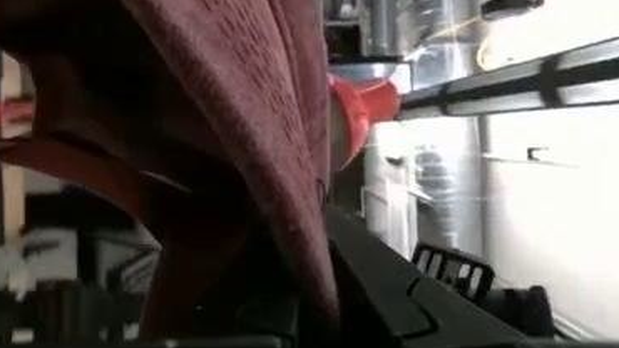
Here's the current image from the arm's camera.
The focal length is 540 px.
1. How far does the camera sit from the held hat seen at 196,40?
Around 0.08 meters.
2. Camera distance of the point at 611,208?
It's roughly 3.22 meters from the lens.
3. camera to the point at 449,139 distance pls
Approximately 4.72 meters.
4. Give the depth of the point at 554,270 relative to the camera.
About 3.81 meters.
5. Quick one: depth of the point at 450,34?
Maybe 4.58 meters.
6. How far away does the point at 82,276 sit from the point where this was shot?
It's 1.04 meters away.
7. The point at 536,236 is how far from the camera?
Close to 3.97 meters.
